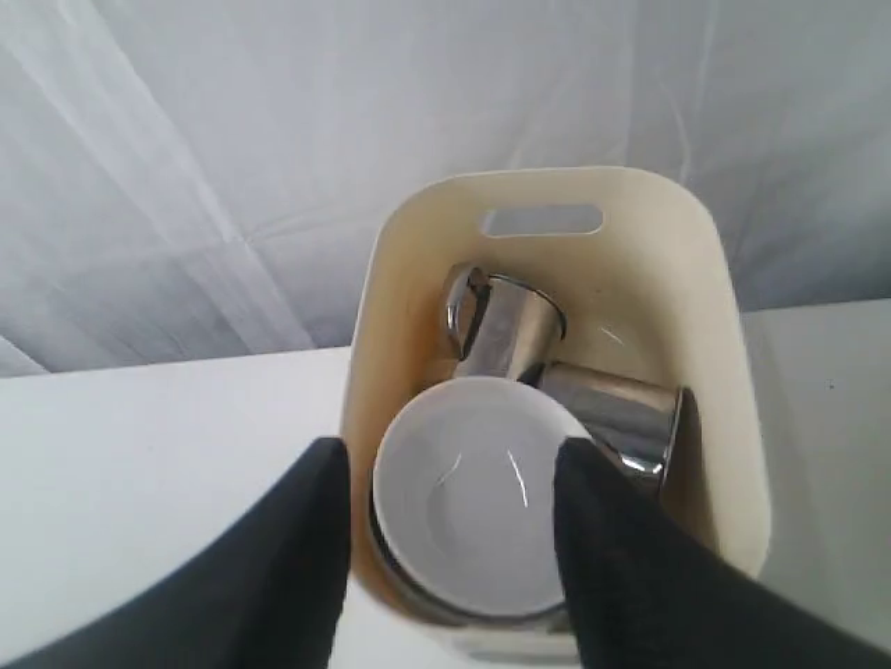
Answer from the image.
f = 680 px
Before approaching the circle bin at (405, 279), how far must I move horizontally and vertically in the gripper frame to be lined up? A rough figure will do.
Move 2 centimeters left and 5 centimeters down.
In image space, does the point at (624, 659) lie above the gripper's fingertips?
No.
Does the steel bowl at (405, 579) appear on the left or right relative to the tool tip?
That's left.
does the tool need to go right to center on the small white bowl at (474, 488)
yes
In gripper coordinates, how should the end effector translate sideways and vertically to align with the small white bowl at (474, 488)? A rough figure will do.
Move 1 centimeter right and 12 centimeters down.
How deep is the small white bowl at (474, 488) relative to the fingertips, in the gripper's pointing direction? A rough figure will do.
Something like 17 centimeters.
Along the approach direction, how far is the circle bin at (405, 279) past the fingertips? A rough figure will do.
Around 27 centimeters forward.
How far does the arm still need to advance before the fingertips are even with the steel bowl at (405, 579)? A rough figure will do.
13 centimeters more.
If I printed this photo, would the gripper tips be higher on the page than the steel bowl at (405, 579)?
Yes.
